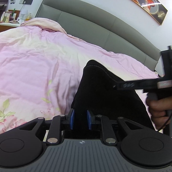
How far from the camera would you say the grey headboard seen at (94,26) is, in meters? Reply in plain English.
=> The grey headboard seen at (94,26) is at a depth of 0.982 m.
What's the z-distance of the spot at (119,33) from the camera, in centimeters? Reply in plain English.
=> From where the picture was taken, the spot at (119,33) is about 104.8 cm away.
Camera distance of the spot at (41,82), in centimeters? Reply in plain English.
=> Seen from the camera, the spot at (41,82) lies at a depth of 26.6 cm.
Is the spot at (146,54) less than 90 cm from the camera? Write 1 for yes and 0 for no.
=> 0
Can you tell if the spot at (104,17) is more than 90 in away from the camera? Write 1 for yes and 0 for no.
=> 0
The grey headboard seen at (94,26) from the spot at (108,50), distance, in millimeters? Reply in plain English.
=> Straight-line distance, the grey headboard seen at (94,26) to the spot at (108,50): 330 mm.
